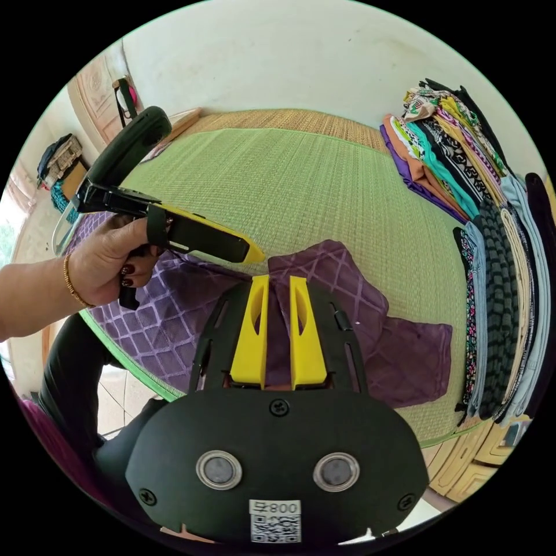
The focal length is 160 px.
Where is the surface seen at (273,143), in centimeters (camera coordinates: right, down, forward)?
(-2.6, -47.7, 44.1)

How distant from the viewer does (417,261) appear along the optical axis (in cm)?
29.5

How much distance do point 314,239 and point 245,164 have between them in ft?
1.076

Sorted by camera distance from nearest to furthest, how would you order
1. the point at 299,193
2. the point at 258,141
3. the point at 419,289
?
1. the point at 419,289
2. the point at 299,193
3. the point at 258,141

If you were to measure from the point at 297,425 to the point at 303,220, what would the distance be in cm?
34.1

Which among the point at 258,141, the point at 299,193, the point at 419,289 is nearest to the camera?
the point at 419,289

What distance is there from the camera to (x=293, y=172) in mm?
384

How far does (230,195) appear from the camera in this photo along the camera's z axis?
0.360 meters

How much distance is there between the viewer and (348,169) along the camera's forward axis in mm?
392

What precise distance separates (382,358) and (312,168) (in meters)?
0.486

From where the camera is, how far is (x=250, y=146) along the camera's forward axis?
439 mm

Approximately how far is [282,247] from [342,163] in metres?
0.363

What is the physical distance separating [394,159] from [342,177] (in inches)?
11.77

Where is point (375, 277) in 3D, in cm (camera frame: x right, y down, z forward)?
(18.2, -1.0, 28.5)

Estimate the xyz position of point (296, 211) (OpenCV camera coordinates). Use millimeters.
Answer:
(34, -157, 337)

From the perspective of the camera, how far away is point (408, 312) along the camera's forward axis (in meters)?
0.260

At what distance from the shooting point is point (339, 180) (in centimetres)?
37.2

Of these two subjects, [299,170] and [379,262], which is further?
[299,170]

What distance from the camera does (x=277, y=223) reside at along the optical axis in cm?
32.6

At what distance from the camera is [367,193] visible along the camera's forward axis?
1.175 ft

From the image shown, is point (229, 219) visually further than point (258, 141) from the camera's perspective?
No

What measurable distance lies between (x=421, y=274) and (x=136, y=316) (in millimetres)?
613

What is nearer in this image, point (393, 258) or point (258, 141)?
point (393, 258)
